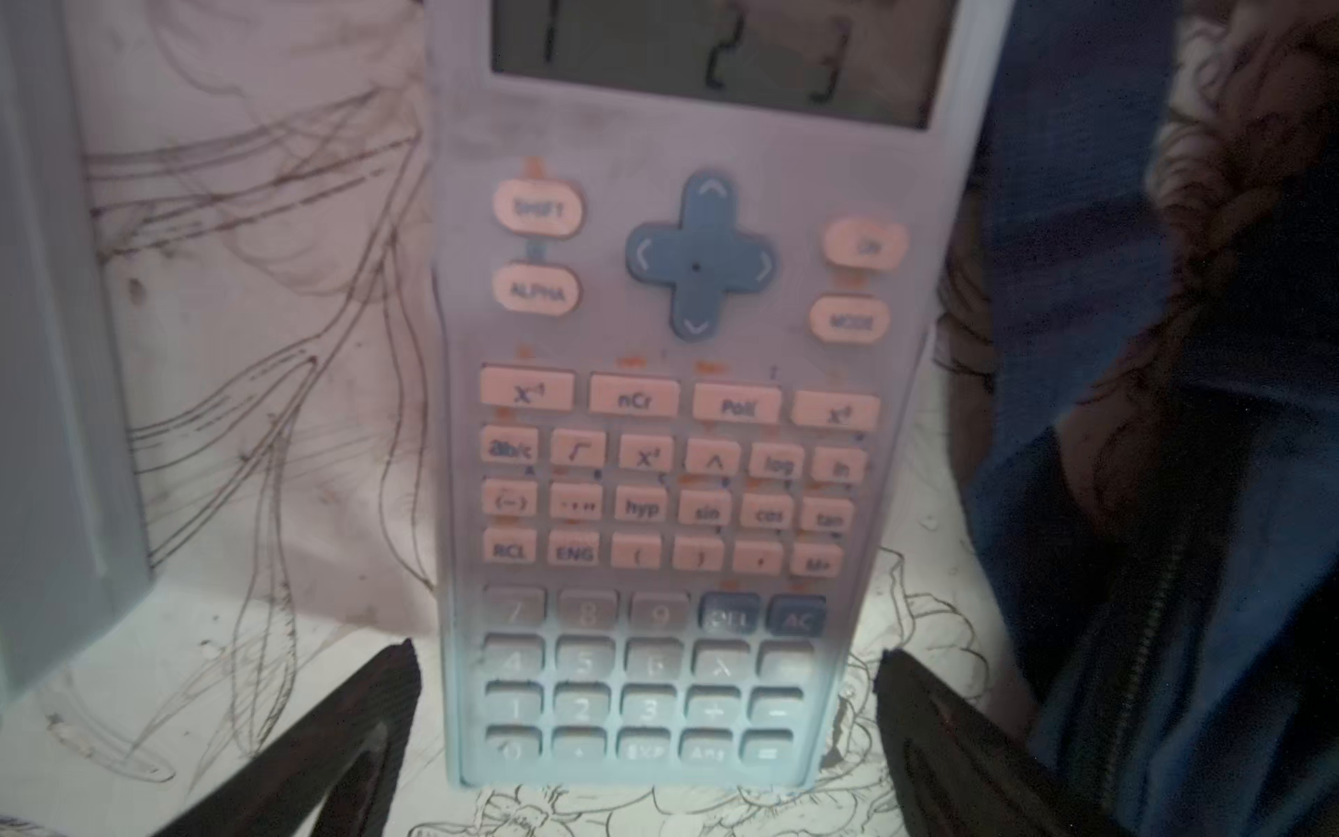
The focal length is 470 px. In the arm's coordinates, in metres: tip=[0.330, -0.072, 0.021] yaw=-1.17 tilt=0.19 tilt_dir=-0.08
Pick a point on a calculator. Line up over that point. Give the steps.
Calculator: pixel (674, 434)
Going straight down, the gripper lands at: (640, 679)
Error right in the image: about 0.004 m
Error up in the image: about 0.051 m
Image right, in the arm's axes = (cos(yaw), sin(yaw)) = (cos(-1.17), sin(-1.17)) = (0.390, -0.921)
Image up, in the arm's axes = (-sin(yaw), cos(yaw)) = (0.921, 0.390)
Move = error right * image right + error up * image up = 0.004 * (0.390, -0.921) + 0.051 * (0.921, 0.390) = (0.049, 0.016) m
Target = tip + move = (0.330, -0.072) + (0.049, 0.016) = (0.379, -0.056) m
Distance to move = sqrt(0.049^2 + 0.016^2) = 0.052 m
Lined up already (within 0.02 m)? 0.052 >= 0.02, so no
